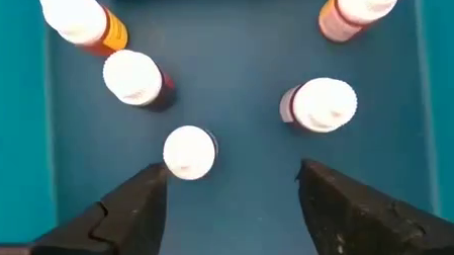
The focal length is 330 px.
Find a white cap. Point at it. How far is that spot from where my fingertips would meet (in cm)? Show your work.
Where the fingertips would meet: pixel (230, 168), depth ≈ 11.0 cm
White cap: pixel (189, 147), depth ≈ 11.1 cm
Forward = object depth - fingertip depth = 11.1 - 11.0 = 0.1 cm
Right of the fingertips ≈ -1.4 cm
Down from the fingertips ≈ -0.7 cm
Distance = √(forward² + right² + down²) = √(0.1² + (-1.4)² + (-0.7)²) = 1.6 cm
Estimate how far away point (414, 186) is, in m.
0.14
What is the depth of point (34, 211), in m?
0.14
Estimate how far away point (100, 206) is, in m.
0.07
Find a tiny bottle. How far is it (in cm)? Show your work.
Pixel: (142, 86)
Edge pixels: (120, 100), (156, 64)
Apparent size = √((156 - 120)² + (100 - 64)²) = 51 px
Actual size ≈ 1.8 cm
Depth = focal length · actual size / apparent size = 330 · 1.8 / 51 = 11.6 cm
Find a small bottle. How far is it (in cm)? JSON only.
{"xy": [362, 1], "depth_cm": 10.9}
